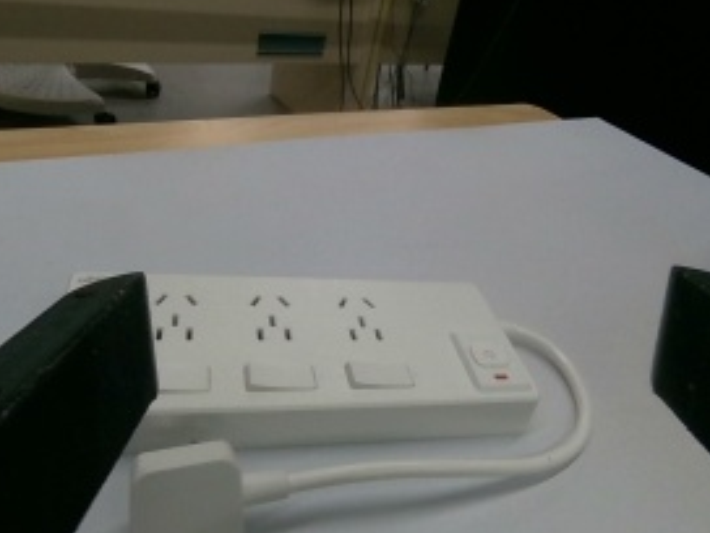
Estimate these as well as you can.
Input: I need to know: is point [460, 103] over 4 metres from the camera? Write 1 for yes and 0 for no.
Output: 0
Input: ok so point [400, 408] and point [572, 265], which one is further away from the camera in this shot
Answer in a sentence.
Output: Of the pair point [400, 408] and point [572, 265], the one farther out is point [572, 265].
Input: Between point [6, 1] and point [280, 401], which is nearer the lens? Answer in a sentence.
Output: Depth-wise, of point [280, 401] and point [6, 1], the nearer is point [280, 401].
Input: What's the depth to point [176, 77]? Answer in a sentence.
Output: From where the picture was taken, point [176, 77] is about 2.25 metres away.
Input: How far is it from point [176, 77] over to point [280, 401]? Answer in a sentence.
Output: The direct distance between point [176, 77] and point [280, 401] works out to 2.28 metres.
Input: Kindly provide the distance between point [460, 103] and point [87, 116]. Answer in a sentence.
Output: Point [87, 116] lies at a distance from point [460, 103] of about 1.14 metres.
